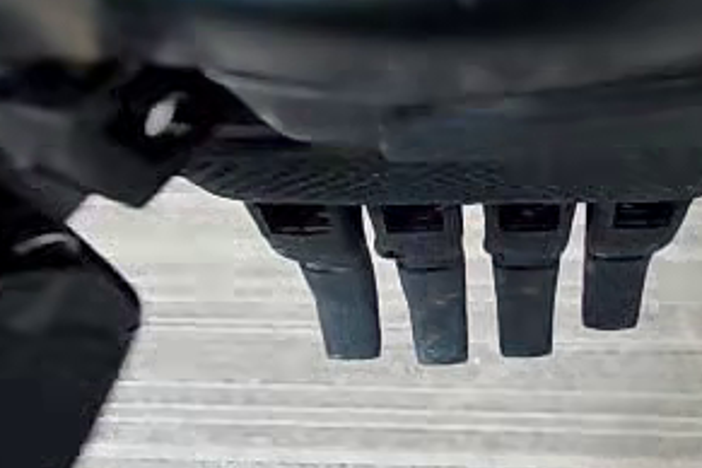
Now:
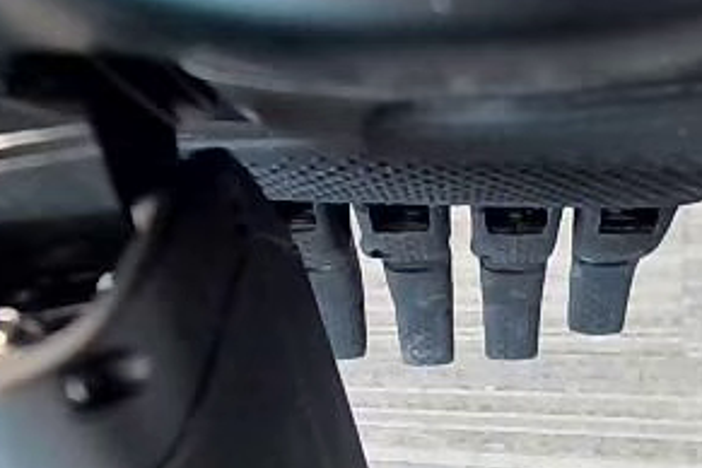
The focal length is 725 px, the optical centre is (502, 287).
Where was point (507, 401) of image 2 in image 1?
[275, 394]
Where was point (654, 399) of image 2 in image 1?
[419, 391]
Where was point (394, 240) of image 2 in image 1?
on the gripper
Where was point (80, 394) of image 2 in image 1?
out of view
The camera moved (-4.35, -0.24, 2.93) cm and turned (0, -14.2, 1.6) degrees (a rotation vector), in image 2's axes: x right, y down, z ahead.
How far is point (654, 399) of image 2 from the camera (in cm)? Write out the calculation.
Same point in image 1: (419, 391)
Lens distortion: small
Corrected for the turn = (419, 391) rotated by (0, 14.2, -1.6) degrees = (603, 391)
Shift in x = 603 − 654 = -51 px
Pixels from centre = 603 − 502 = 101 px
Depth = (focal length × move right − pixels from centre × move ahead) / shift = (725 × (-4.35) − 101 × 2.93) / (-51) = (-3153.75 − 295.93) / (-51) = -3449.68 / (-51) = 67.6 cm
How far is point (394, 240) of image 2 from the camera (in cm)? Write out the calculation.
Same point in image 1: it moves with the camera, so can't triangulate
Depth ≈ 13.4 cm
